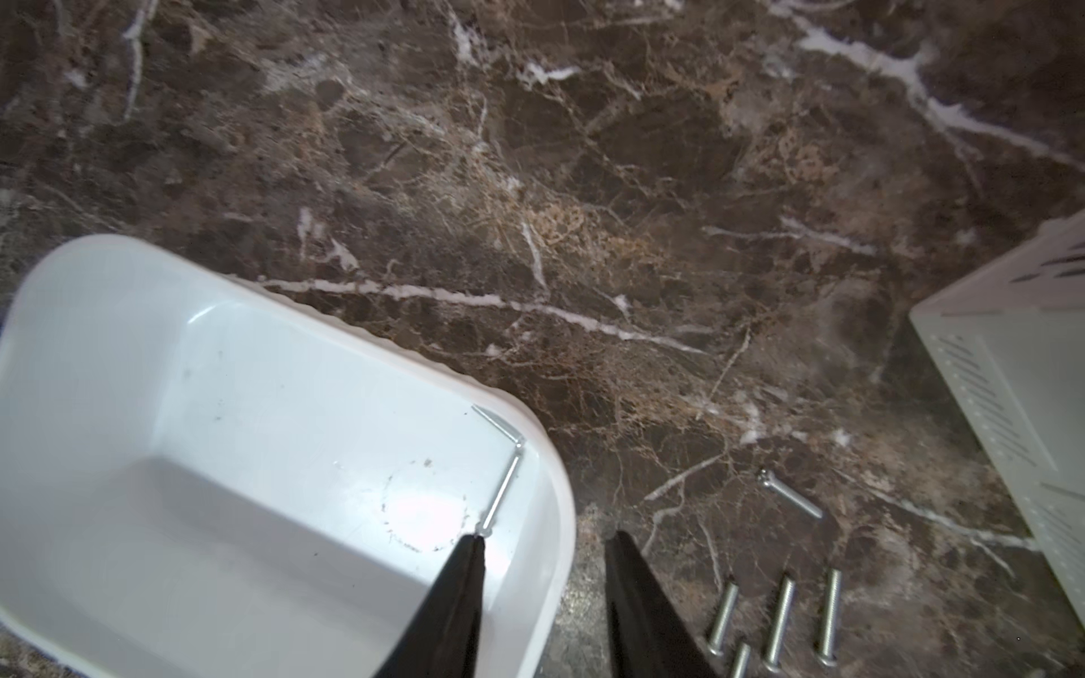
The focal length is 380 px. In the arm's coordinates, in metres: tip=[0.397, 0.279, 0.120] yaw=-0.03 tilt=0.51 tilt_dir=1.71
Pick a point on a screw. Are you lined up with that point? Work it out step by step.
Screw: at (766, 476)
Going straight down, the gripper lands at: (558, 451)
Error right in the image ~ 0.102 m
Error up in the image ~ -0.006 m
Image right, in the arm's axes = (cos(yaw), sin(yaw)) = (cos(-0.03), sin(-0.03)) = (1.000, -0.030)
Image up, in the arm's axes = (-sin(yaw), cos(yaw)) = (0.030, 1.000)
Move = error right * image right + error up * image up = 0.102 * (1.000, -0.030) + (-0.006) * (0.030, 1.000) = (0.102, -0.009) m
Goal = tip + move = (0.397, 0.279) + (0.102, -0.009) = (0.499, 0.270) m
Length of the move = sqrt(0.102**2 + (-0.009)**2) = 0.102 m
Lined up (within 0.02 m)? 0.102 >= 0.02, so no
